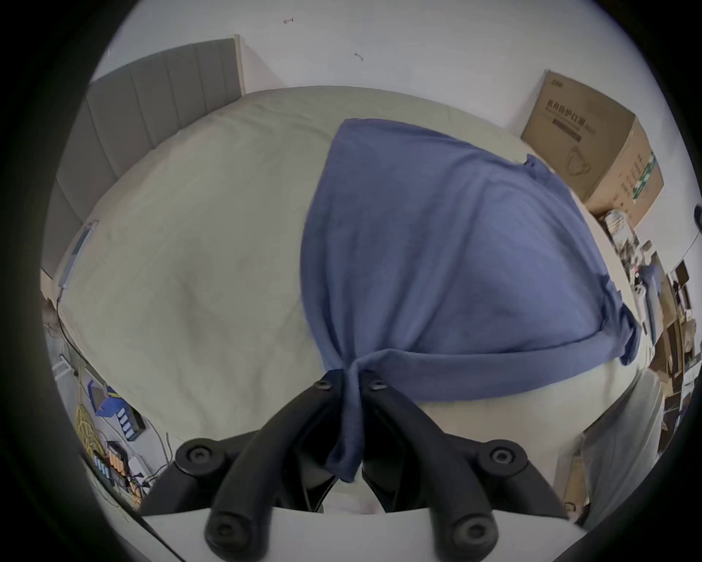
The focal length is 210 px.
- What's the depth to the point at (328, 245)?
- 16.4 cm.
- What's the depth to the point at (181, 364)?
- 10.6 cm.
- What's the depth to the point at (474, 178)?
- 25.0 cm.
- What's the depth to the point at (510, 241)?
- 18.9 cm.
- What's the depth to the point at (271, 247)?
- 16.2 cm.
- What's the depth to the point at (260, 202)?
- 19.1 cm.
